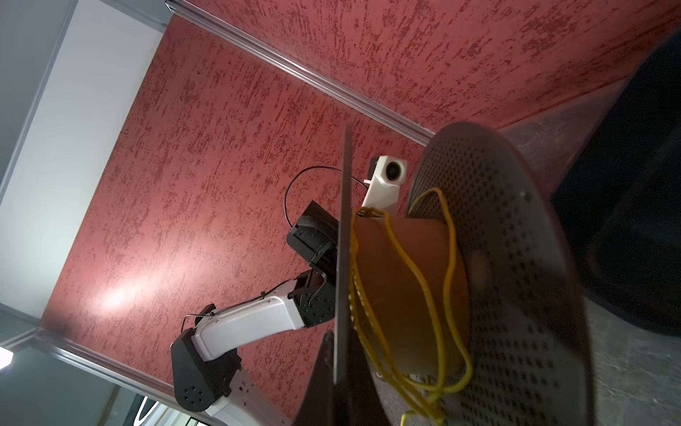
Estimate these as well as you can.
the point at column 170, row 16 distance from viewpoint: 73.0cm
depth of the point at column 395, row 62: 51.8cm
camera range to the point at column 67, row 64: 71.9cm
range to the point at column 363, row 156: 76.8cm
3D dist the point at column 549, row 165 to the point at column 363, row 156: 47.8cm
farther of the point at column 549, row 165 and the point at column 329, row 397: the point at column 549, row 165
